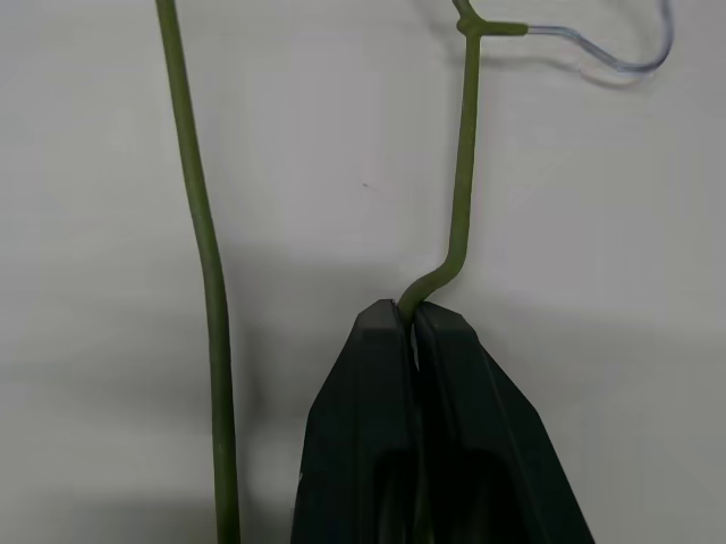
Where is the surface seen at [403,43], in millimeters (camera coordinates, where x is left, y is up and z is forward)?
(-12, 58, 112)

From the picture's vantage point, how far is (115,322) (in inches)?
3.55

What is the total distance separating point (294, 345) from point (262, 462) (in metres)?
0.024

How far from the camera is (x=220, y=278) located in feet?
0.300

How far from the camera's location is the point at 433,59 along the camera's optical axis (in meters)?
0.111

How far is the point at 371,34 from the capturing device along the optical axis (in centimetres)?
11.2

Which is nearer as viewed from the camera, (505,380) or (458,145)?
(505,380)

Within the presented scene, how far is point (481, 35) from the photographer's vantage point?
11.1 centimetres

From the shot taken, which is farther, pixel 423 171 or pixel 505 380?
pixel 423 171

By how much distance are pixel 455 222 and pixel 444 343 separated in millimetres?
37

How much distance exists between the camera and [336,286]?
0.099 m

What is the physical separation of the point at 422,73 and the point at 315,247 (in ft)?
0.170

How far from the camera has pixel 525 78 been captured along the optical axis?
0.368 ft

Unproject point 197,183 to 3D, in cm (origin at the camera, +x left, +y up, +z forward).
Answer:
(3.4, 1.9, 9.4)

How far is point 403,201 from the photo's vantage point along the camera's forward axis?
0.105m

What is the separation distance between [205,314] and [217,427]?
2.3 cm
